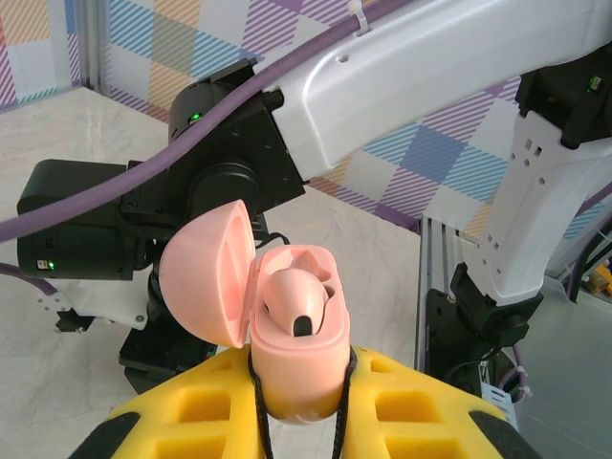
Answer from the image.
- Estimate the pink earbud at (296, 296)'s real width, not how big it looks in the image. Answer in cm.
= 1.4
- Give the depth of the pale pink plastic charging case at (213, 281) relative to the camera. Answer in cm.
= 7.9
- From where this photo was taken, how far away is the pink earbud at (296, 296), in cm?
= 7.9
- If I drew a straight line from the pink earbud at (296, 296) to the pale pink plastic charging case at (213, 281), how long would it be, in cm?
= 1.8
